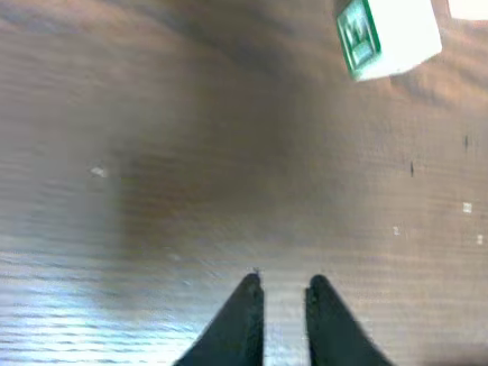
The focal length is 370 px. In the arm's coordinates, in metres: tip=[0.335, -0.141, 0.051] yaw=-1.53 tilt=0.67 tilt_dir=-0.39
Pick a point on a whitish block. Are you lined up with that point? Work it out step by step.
Whitish block: pixel (388, 33)
Going straight down, the gripper lands at: (237, 264)
Gap right in the image ≈ 0.052 m
Gap up in the image ≈ 0.095 m
Image right, in the arm's axes = (cos(yaw), sin(yaw)) = (cos(-1.53), sin(-1.53)) = (0.041, -0.999)
Image up, in the arm's axes = (-sin(yaw), cos(yaw)) = (0.999, 0.041)
Move = gap right * image right + gap up * image up = 0.052 * (0.041, -0.999) + 0.095 * (0.999, 0.041) = (0.097, -0.048) m
Goal = tip + move = (0.335, -0.141) + (0.097, -0.048) = (0.432, -0.189) m
Length of the move = sqrt(0.097^2 + (-0.048)^2) = 0.108 m
Lined up (within 0.02 m)? 0.108 >= 0.02, so no
